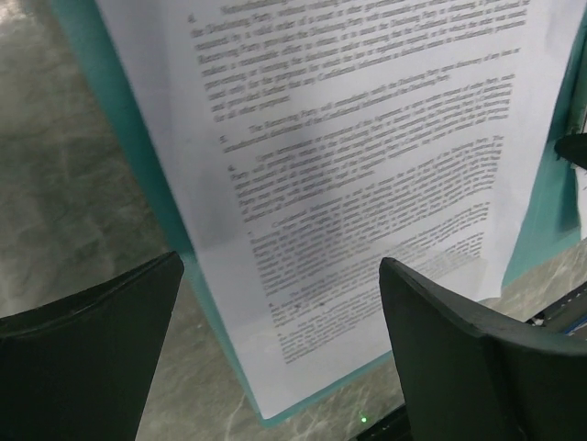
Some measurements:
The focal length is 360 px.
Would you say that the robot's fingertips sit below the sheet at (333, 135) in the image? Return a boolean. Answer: True
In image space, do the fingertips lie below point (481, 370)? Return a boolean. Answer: False
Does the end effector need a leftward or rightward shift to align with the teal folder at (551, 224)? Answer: Right
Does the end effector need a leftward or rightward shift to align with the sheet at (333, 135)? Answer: Right
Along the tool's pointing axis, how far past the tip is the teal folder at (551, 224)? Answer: 4.3 inches
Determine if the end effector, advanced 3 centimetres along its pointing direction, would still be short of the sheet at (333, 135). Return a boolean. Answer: True
